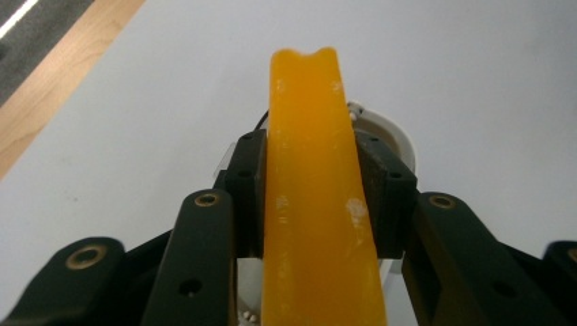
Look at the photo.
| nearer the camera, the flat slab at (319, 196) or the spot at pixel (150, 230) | The flat slab at (319, 196). |
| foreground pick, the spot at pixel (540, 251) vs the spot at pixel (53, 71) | The spot at pixel (540, 251). |
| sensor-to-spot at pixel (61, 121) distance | 22 cm. |
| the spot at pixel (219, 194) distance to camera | 8 cm. |
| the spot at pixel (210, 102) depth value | 22 cm. |
